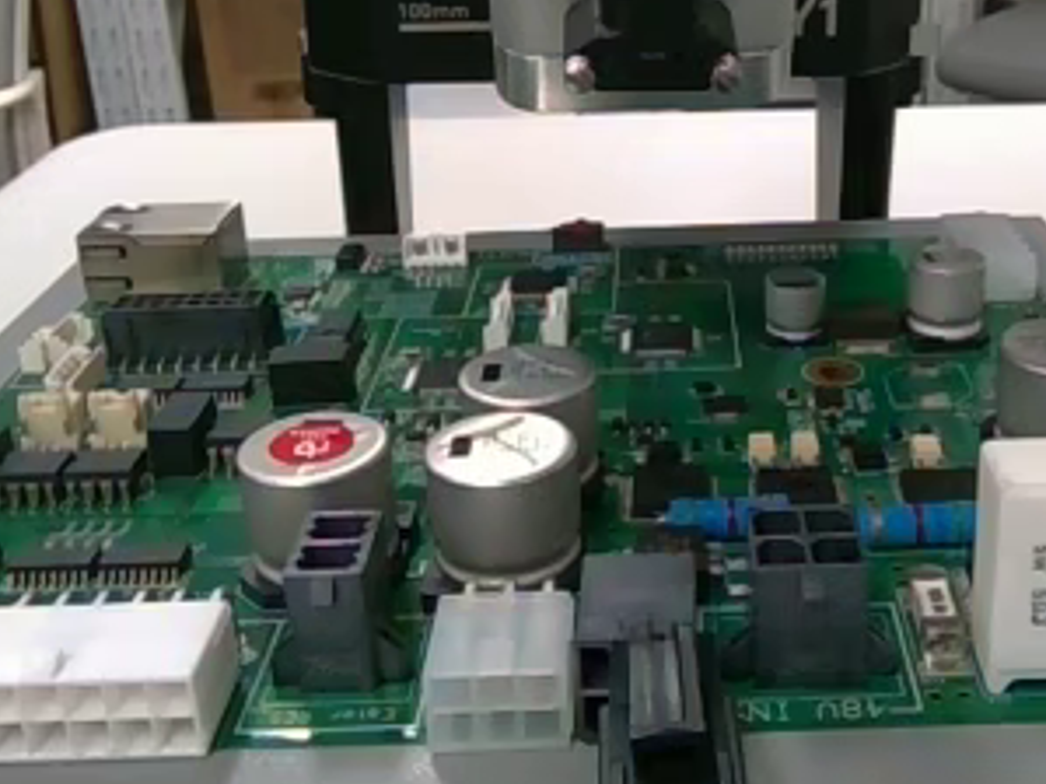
> Tell me how wide the white connector near <502, 673> is. [centimetres] Answer in JSON.
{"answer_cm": 1.6}
> Camera distance of the white connector near <502, 673>, in centimetres? Answer in JSON.
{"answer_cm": 13.8}
